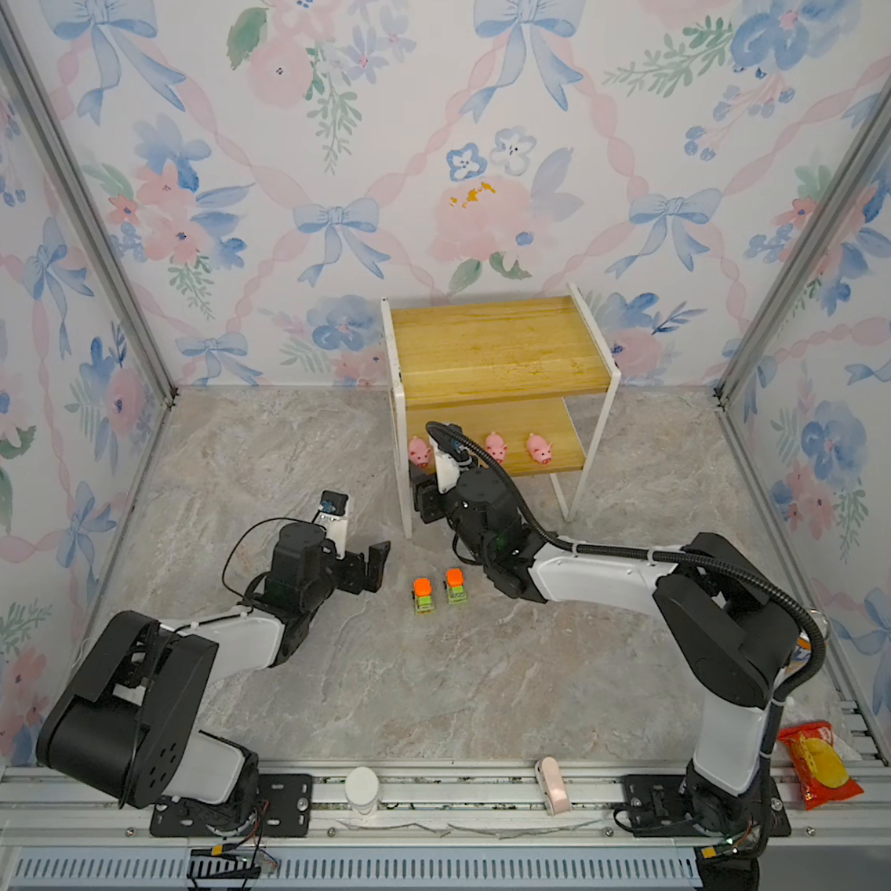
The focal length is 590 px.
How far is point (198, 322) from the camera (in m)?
1.134
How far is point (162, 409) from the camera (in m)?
1.263
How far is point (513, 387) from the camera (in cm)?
77.3
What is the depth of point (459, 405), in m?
0.766
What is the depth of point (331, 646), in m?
0.892
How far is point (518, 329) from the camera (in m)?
0.845
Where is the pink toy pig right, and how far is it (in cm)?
(539, 449), 89.4 cm
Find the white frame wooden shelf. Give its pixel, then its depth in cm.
(536, 377), 78.2 cm
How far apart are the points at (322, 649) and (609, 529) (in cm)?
52.3
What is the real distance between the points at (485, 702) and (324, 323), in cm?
73.1
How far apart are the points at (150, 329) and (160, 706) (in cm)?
87.8
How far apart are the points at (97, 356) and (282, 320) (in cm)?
32.9
